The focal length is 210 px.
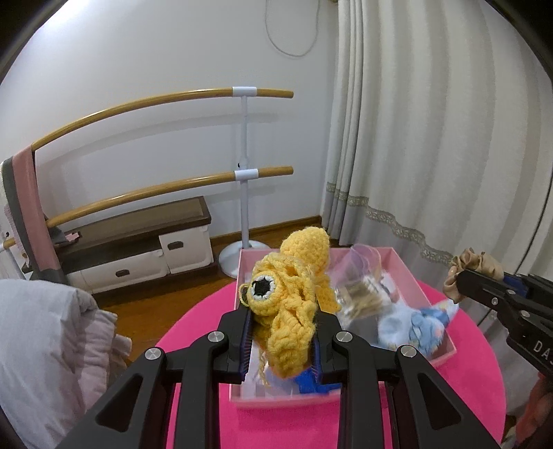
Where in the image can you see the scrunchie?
[478,264]

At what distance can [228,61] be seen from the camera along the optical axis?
3.352 ft

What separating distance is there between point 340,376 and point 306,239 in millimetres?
81

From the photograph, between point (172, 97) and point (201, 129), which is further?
point (201, 129)

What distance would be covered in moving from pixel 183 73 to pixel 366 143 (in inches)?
48.74

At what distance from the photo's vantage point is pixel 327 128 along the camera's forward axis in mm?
1567

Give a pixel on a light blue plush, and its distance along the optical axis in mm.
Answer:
(411, 328), 229 mm

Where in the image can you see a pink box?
(432, 357)

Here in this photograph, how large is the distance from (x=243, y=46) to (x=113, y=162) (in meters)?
1.103

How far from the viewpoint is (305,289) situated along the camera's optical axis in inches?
3.86

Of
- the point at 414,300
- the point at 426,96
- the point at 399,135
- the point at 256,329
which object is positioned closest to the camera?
the point at 256,329

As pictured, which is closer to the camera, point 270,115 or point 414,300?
point 414,300

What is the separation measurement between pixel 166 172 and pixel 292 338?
147.6 cm

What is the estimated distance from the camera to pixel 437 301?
341mm

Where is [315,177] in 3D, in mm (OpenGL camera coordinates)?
(332, 485, -1770)

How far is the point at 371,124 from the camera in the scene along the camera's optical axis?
1.203 meters

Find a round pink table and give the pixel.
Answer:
[466, 390]

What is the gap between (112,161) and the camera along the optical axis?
1.074 meters

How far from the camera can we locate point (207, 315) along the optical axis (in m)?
0.338

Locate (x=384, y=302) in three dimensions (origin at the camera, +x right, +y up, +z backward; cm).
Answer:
(15.8, -9.6, -28.2)

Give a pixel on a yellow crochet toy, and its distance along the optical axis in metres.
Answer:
(287, 304), 0.093 metres

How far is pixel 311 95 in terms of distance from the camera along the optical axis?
53.46 inches
